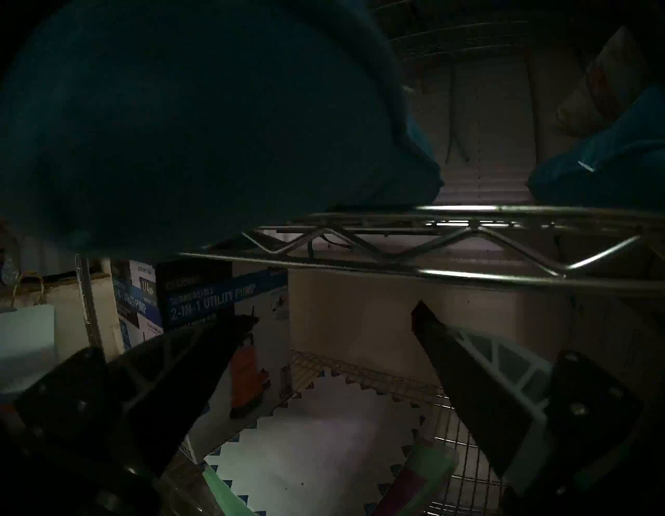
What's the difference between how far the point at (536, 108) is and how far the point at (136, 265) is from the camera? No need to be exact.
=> 16 cm
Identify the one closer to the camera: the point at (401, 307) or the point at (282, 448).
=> the point at (282, 448)
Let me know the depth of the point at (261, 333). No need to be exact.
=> 44 cm
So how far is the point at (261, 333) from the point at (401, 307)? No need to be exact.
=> 34 cm
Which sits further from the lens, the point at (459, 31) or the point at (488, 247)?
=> the point at (488, 247)
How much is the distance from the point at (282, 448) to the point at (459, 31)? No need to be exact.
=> 78 cm
